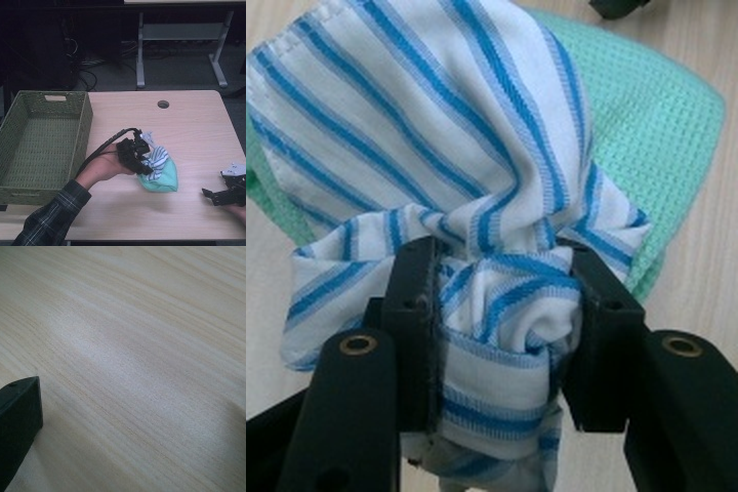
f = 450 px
What's the camera's distance to the striped cloth @ [447, 131], in centimeters? -> roughly 9.6 cm
How far is pixel [632, 312] from where the picture was taken, in centimeters? -> roughly 7.6 cm
How far away does pixel [275, 148] sit from the point where this was shot, in centimeters? -> roughly 10.7 cm
Depth to pixel [380, 371], please. (Unit: centimeters) -> roughly 6.4 cm
